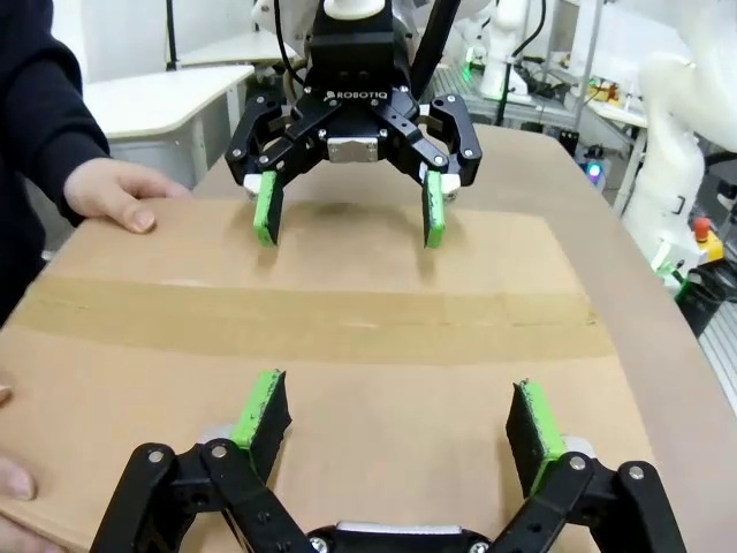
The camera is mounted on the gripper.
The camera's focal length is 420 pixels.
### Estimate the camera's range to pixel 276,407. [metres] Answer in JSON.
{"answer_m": 0.128}

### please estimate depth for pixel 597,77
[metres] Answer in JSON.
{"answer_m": 1.466}

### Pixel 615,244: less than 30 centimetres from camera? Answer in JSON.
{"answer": false}

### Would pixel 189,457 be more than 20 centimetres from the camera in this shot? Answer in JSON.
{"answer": false}

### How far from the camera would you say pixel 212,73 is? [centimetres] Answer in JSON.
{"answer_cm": 110.5}

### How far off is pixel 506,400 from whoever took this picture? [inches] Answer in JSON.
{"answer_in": 6.1}

